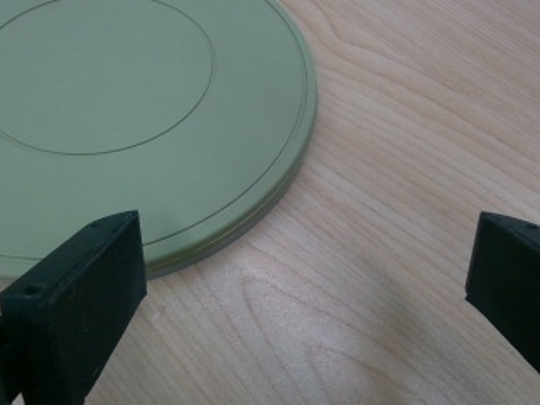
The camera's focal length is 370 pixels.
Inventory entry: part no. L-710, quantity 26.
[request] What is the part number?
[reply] The part number is L-710.
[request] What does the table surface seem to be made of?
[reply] Wood or wood-look laminate.
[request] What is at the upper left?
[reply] It is a flat, round green disc with circular lines on it, perhaps a lid or plate.
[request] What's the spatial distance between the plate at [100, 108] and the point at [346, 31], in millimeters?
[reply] about 122mm
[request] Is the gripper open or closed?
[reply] The gripper is open.
